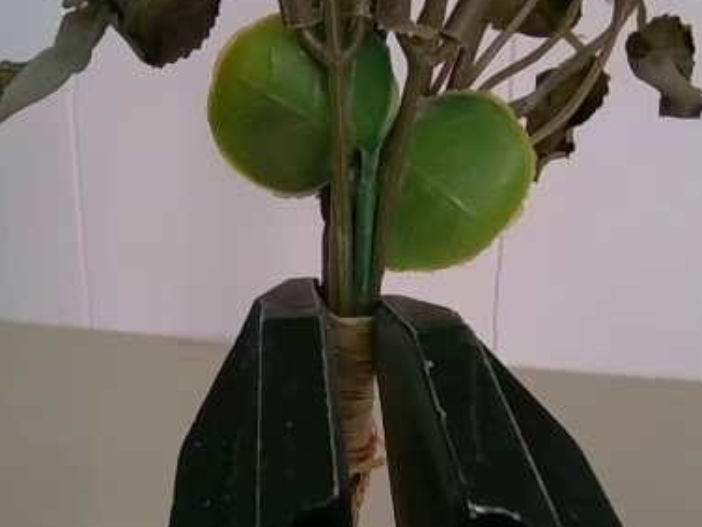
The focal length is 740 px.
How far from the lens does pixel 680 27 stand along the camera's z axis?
138 mm

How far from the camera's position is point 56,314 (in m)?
0.729

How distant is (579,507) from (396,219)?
4.9 centimetres

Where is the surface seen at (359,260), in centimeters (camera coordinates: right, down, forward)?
(0.1, 0.0, 10.1)

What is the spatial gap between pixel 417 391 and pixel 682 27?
100mm

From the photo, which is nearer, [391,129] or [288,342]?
[288,342]

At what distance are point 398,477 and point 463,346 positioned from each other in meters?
0.016

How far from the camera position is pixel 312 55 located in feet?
0.317

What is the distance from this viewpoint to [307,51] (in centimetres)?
9.7

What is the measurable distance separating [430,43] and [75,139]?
641 millimetres

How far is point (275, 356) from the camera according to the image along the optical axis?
0.251ft

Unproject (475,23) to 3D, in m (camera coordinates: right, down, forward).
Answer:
(0.017, -0.033, 0.102)

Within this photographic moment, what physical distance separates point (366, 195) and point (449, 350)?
27mm

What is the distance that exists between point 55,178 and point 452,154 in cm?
66.2

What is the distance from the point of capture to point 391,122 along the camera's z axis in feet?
0.330

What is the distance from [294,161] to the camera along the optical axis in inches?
3.93

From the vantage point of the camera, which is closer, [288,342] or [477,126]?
[288,342]

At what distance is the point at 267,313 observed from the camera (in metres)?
0.087

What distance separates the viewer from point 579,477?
6.8 cm

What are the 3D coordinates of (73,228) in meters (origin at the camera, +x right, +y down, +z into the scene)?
(-0.271, -0.034, 0.700)
